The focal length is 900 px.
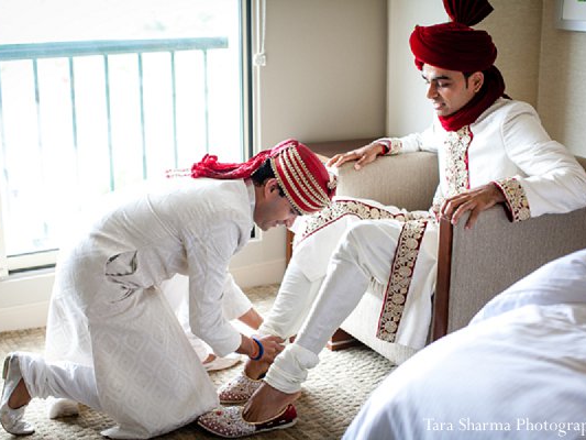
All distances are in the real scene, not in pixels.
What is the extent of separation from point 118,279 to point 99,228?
15 cm

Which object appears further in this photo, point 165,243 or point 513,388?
point 165,243

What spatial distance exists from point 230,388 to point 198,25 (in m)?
1.63

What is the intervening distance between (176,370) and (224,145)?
1.53 m

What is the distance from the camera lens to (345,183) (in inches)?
122

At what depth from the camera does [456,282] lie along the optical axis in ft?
8.38

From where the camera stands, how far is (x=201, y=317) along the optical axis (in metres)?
2.37

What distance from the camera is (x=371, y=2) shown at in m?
3.86

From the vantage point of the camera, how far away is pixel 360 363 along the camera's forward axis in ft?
9.98

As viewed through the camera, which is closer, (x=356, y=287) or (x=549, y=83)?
(x=356, y=287)

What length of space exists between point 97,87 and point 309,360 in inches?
66.7

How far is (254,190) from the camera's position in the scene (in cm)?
248

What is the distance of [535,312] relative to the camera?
193 centimetres

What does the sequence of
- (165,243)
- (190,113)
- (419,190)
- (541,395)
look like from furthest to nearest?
(190,113), (419,190), (165,243), (541,395)

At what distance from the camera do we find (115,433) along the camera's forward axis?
2.48m

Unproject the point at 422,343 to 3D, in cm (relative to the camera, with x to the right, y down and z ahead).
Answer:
(38, 37, 267)

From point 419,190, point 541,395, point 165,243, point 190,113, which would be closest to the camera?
point 541,395

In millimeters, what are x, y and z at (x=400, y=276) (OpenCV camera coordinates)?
(318, 167, 2665)

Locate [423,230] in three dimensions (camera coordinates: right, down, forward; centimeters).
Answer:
(39, 3, 268)

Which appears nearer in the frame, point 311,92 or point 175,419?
point 175,419

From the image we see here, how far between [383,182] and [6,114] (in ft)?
4.88

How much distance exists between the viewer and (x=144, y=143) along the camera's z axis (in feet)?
12.6

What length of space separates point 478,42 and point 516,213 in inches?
23.5
